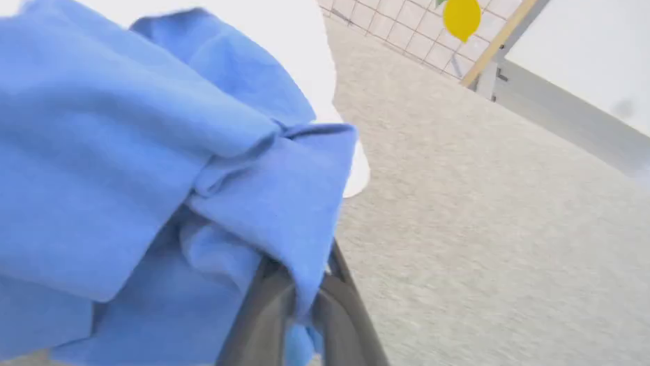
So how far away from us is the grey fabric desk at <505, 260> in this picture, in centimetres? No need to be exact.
roughly 22 centimetres
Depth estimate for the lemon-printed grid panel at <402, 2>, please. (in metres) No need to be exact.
roughly 0.75 metres
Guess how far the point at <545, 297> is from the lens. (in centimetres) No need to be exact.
roughly 22 centimetres
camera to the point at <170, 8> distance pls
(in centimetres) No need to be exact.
roughly 14 centimetres
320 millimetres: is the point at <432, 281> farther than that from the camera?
nope
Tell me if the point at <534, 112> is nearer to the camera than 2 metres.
yep
